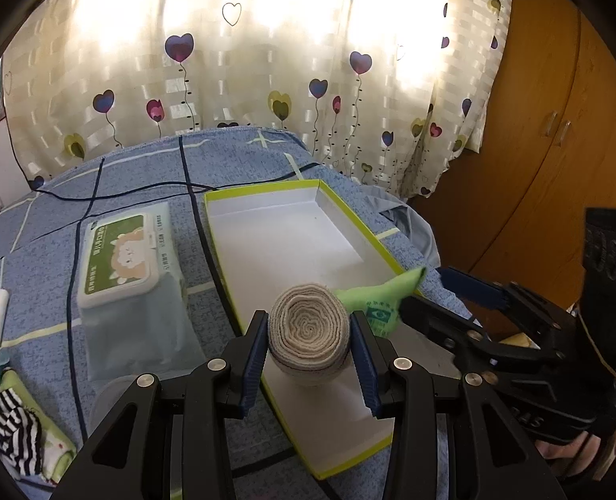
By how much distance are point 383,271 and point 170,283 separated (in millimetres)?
196

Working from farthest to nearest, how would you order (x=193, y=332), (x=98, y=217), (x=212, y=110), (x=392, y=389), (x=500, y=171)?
(x=500, y=171)
(x=212, y=110)
(x=98, y=217)
(x=193, y=332)
(x=392, y=389)

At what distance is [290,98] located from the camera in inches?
18.65

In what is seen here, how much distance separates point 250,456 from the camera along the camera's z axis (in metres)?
0.118

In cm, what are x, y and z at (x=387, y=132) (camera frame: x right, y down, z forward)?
(23.2, -34.2, 62.5)

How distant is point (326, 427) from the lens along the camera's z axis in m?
0.142

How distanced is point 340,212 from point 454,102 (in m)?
0.654

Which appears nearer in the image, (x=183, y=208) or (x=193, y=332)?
(x=193, y=332)

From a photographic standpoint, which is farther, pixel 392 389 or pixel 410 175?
pixel 410 175

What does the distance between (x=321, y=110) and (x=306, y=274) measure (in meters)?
0.437

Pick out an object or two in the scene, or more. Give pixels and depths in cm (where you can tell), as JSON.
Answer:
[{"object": "wooden wardrobe", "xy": [547, 147]}, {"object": "rolled beige cloth", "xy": [308, 343], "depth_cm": 10.5}, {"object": "blue checked sheet", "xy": [141, 175], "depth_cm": 31.5}, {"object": "green cloth", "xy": [380, 307], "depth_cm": 14.5}]

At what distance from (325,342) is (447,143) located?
0.818 metres

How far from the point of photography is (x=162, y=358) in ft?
0.398

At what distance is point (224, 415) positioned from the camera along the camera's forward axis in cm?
6.1

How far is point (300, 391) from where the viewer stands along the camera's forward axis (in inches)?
6.29

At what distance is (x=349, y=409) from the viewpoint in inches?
6.07

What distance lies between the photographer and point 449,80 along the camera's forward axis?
20.75 inches

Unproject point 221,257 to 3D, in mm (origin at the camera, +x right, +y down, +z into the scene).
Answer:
(-86, 7, 234)
